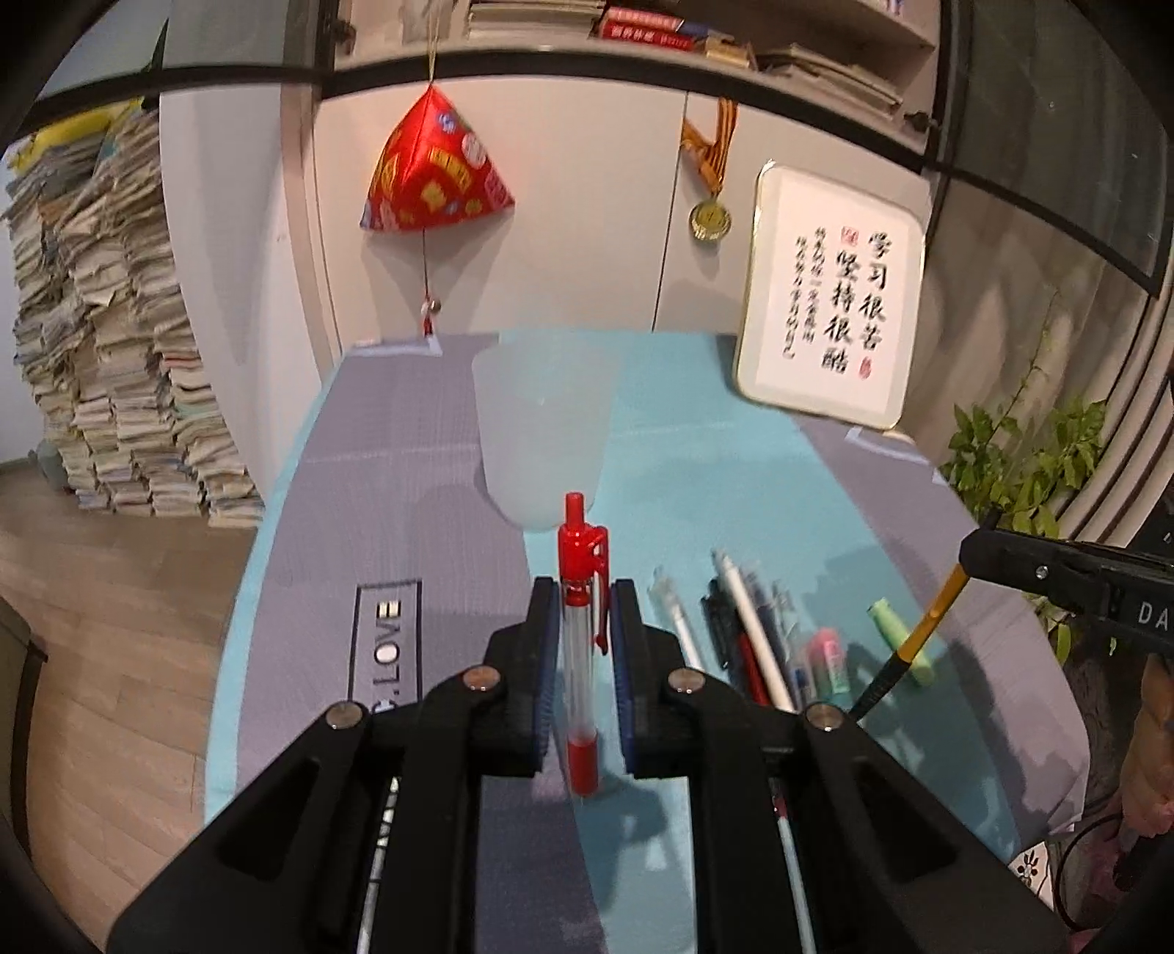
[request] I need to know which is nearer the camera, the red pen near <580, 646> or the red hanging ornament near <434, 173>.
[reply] red pen
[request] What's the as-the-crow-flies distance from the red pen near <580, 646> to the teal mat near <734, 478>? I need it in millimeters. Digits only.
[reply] 234
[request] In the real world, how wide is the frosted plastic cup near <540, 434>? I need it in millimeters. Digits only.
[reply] 72
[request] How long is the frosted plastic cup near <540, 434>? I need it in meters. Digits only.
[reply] 0.118
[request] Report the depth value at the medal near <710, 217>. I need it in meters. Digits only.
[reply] 0.573
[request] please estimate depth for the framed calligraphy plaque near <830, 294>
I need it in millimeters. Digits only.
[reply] 359
